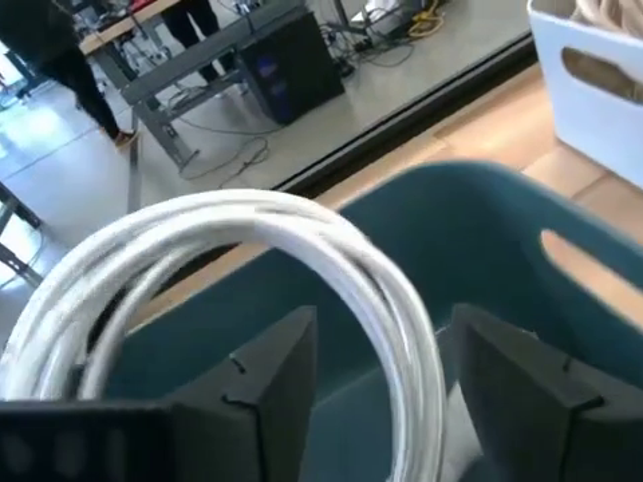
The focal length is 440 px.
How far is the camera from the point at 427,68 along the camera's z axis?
2306 millimetres

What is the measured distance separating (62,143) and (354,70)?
95.47 inches

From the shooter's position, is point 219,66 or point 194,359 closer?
point 194,359

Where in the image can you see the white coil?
[233,255]

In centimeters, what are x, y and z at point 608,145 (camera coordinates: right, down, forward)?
(16.0, -5.3, 23.2)

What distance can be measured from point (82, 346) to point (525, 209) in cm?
15.7

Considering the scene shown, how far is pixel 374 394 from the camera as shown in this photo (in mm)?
215

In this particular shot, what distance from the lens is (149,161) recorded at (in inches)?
110.27

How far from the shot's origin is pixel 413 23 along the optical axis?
2702 millimetres

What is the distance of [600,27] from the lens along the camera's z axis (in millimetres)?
226

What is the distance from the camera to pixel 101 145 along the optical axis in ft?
11.124

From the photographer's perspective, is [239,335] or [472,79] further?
[472,79]

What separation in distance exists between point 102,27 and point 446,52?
1916 millimetres

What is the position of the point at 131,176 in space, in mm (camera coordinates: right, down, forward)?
(-1185, -406, 2783)

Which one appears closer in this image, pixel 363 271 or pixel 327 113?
pixel 363 271

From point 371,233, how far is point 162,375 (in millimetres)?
107

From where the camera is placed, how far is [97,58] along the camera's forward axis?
100.53 inches

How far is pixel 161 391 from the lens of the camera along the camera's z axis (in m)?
0.188
